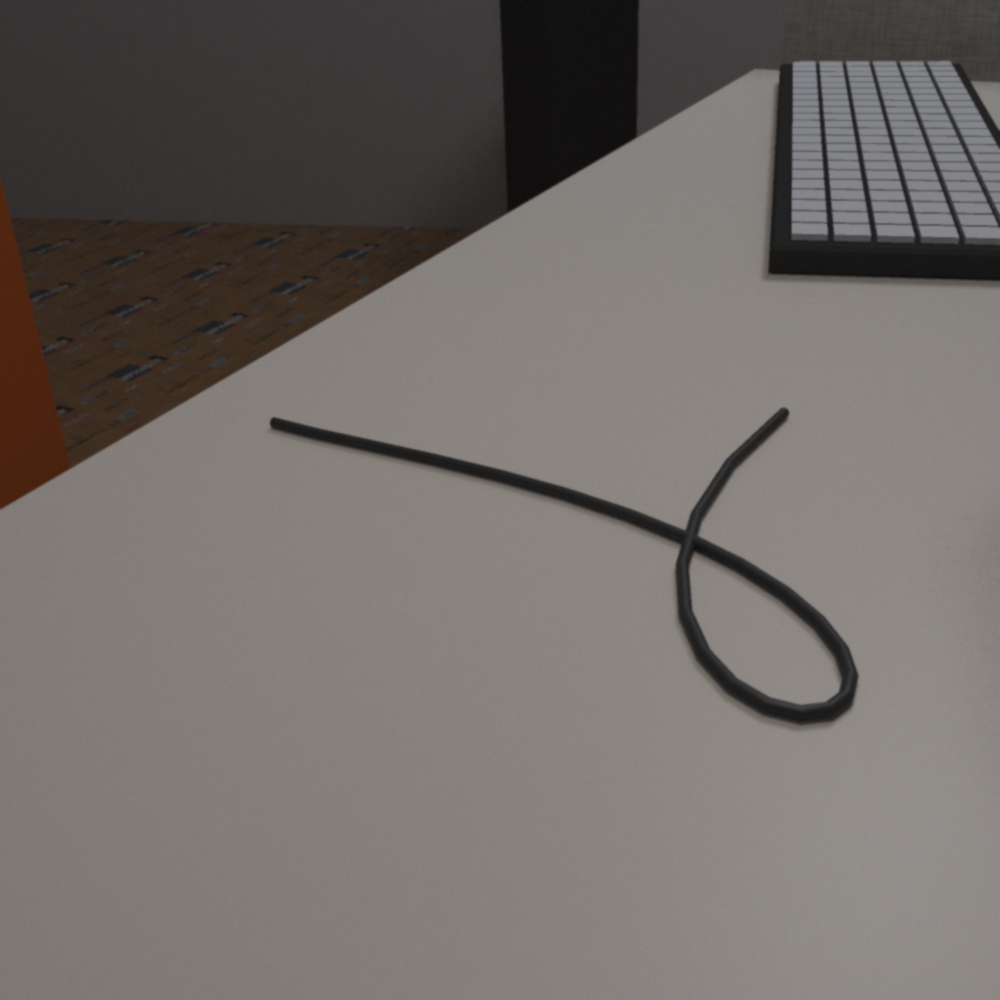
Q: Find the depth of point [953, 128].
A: Depth: 0.739 meters.
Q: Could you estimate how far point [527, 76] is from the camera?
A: Roughly 2.305 meters.
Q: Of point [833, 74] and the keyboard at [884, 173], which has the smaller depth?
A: The keyboard at [884, 173], it seems.
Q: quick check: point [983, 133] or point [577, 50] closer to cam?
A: Closer: point [983, 133]
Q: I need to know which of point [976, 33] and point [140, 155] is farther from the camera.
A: Farther: point [140, 155]
